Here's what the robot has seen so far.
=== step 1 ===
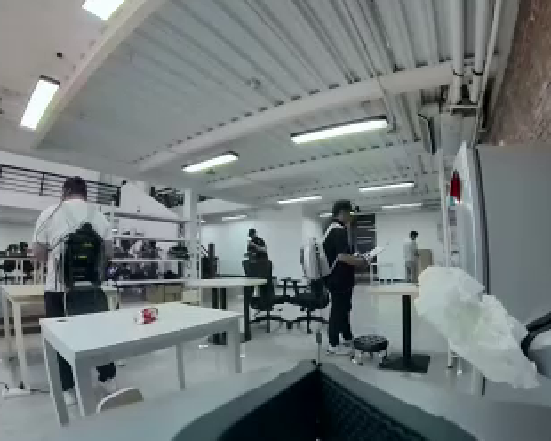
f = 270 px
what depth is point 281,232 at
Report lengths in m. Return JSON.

{"value_m": 5.38}

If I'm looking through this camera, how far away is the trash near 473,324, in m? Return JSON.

{"value_m": 0.11}

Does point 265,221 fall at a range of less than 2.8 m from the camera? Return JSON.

{"value": false}

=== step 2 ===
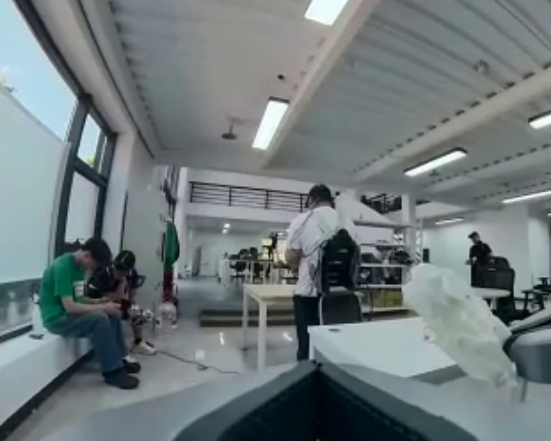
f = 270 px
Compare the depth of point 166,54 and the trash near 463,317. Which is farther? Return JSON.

{"value": "point 166,54"}

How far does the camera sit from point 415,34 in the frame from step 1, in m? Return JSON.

{"value_m": 1.93}

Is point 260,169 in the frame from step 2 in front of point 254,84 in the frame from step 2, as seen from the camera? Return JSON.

{"value": false}

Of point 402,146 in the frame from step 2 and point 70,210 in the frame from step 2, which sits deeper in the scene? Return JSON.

{"value": "point 402,146 in the frame from step 2"}

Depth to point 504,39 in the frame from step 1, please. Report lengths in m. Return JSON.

{"value_m": 1.39}

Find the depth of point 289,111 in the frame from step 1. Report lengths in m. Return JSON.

{"value_m": 3.17}

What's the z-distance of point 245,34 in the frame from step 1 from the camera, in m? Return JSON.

{"value_m": 2.11}

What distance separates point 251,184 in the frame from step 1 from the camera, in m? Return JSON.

{"value_m": 5.23}

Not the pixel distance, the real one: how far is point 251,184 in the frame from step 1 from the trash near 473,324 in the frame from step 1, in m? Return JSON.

{"value_m": 5.21}

